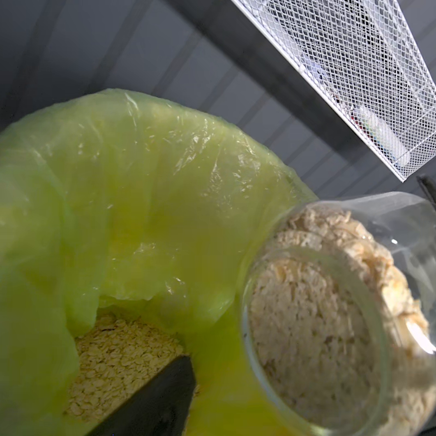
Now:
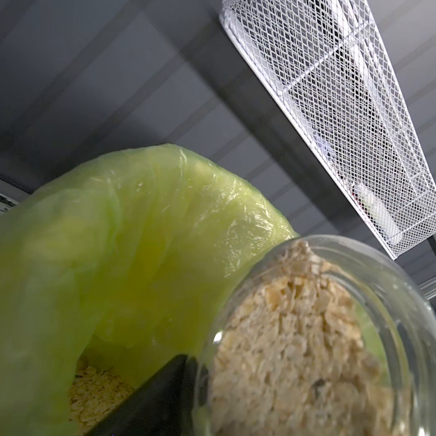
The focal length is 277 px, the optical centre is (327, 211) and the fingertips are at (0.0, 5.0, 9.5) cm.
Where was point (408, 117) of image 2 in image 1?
[404, 20]
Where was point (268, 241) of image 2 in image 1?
[258, 180]
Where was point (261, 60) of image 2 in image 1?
out of view
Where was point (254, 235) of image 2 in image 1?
[241, 177]
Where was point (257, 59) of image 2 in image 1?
out of view
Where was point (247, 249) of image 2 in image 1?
[237, 193]
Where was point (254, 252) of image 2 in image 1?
[246, 194]
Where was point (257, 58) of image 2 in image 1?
out of view
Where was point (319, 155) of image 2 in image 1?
[310, 79]
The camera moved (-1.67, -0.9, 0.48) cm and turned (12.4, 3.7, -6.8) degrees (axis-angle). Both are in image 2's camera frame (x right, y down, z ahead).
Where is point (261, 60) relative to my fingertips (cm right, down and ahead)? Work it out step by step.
Match in image 1: out of view, so can't triangulate
Depth by eye ≈ 23.3 cm
Right of the camera ≈ -5.6 cm
Down from the camera ≈ -12.0 cm
From the fingertips = (right, down, depth) − fingertips = (-5.6, -12.0, 23.3) − (0.0, 5.0, 9.5) = (-5.6, -17.0, 13.8) cm
Would closing now pinch that exact spot? no
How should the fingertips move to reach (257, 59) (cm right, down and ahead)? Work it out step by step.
Match in image 1: out of view, so can't triangulate
Depth by eye ≈ 23.1 cm
Right of the camera ≈ -5.9 cm
Down from the camera ≈ -11.9 cm
From the fingertips = (right, down, depth) − fingertips = (-5.9, -11.9, 23.1) − (0.0, 5.0, 9.5) = (-5.9, -16.9, 13.6) cm
Would closing now pinch that exact spot? no
